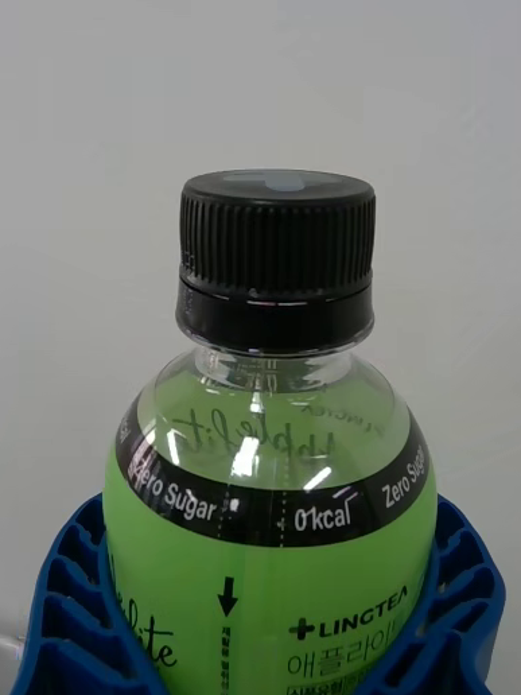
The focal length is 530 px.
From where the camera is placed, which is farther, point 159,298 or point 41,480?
point 41,480

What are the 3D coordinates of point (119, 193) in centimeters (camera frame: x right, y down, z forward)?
(-6.6, -7.2, 24.2)

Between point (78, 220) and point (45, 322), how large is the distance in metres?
0.056

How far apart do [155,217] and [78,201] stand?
0.127 feet

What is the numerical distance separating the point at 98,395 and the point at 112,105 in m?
0.139

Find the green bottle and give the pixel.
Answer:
[268,558]

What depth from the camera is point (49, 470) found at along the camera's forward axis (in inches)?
11.02

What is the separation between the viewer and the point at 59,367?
0.268 m

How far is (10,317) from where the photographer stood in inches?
10.69

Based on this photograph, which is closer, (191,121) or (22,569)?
(191,121)

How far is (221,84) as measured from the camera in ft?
0.746

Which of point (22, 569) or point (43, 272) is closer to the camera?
point (43, 272)

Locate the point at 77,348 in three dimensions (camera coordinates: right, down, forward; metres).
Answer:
(-0.092, 0.000, 0.263)

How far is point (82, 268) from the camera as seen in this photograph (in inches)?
9.95

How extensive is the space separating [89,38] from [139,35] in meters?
0.024

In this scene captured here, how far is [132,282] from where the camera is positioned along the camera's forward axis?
24.9cm

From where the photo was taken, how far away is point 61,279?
0.257 m

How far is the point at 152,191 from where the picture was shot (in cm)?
24.0
